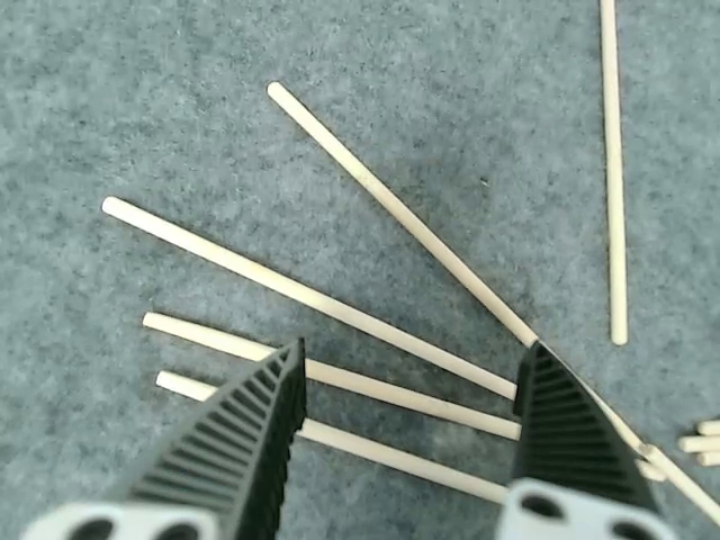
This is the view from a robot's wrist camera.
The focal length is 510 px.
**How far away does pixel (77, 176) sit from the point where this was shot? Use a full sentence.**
Along the camera's viewing axis, pixel (77, 176) is 15.7cm out.

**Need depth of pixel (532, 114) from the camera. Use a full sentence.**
The distance between the lens and pixel (532, 114) is 18.6cm.

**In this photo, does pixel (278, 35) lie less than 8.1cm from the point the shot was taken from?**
no

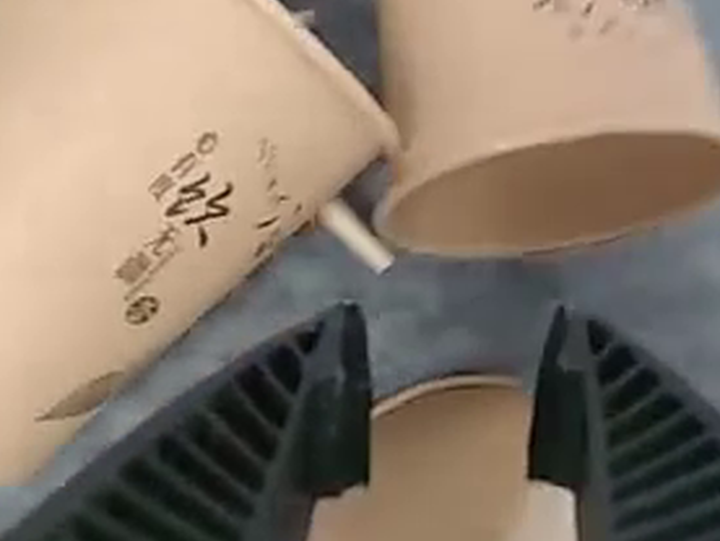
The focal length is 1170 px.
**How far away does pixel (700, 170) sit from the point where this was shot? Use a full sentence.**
Along the camera's viewing axis, pixel (700, 170) is 23.5cm out.

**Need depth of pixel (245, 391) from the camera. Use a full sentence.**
The distance between the lens and pixel (245, 391) is 12.3cm.

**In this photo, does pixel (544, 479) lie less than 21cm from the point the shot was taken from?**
yes

